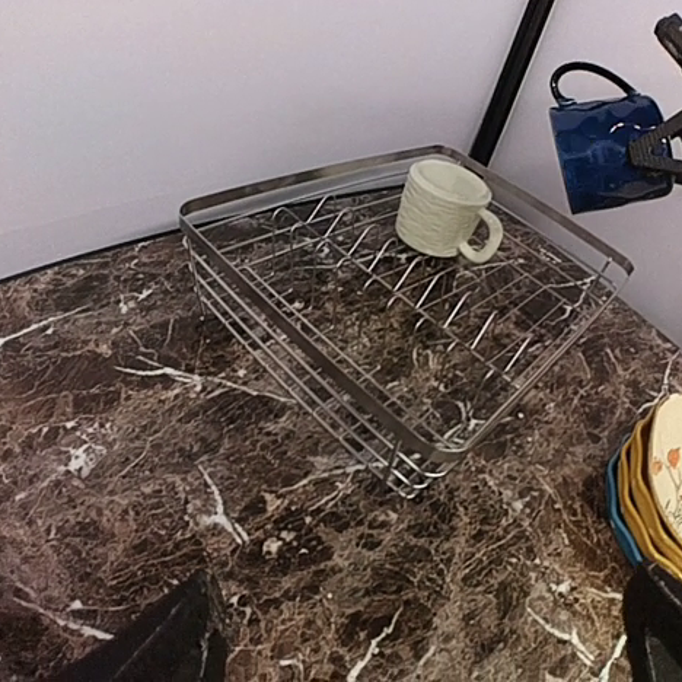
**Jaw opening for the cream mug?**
0.118 m

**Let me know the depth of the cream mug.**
0.545 m

